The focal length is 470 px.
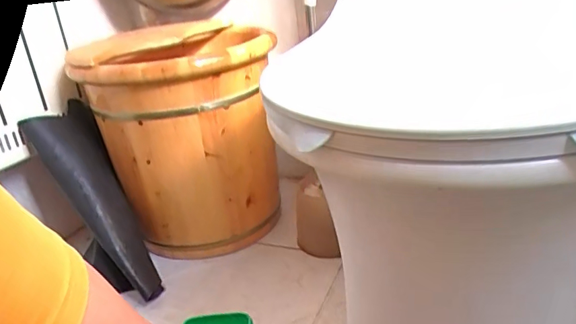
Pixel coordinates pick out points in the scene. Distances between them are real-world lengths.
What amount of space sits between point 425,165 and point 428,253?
110 millimetres

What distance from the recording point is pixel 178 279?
2.868 feet

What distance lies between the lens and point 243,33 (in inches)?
43.59

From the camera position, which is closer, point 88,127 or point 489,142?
point 489,142

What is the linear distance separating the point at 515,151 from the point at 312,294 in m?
0.563

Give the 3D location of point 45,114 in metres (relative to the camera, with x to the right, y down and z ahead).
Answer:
(-0.474, -0.093, 0.927)

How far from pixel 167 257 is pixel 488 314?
2.238 feet

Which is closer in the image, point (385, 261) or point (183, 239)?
point (385, 261)

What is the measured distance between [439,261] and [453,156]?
4.96 inches

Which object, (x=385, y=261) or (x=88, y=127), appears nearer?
(x=385, y=261)

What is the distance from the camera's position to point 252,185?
902 millimetres

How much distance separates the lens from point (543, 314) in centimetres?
38.9

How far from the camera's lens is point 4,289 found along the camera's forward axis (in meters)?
0.226

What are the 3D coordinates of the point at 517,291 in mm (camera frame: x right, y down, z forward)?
(181, 102, 375)

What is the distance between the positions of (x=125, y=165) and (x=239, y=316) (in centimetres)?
39.8

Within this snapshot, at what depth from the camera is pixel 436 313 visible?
420 mm

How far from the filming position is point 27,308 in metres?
0.234

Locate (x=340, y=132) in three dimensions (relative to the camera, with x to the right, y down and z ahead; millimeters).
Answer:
(36, -20, 324)

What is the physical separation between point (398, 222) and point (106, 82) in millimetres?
617

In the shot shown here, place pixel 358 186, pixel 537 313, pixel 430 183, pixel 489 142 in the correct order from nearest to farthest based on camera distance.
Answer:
pixel 489 142 < pixel 430 183 < pixel 358 186 < pixel 537 313

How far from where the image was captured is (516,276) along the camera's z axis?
36.5cm

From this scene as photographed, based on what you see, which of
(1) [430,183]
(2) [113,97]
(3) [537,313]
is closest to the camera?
(1) [430,183]

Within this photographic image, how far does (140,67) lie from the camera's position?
0.753 metres
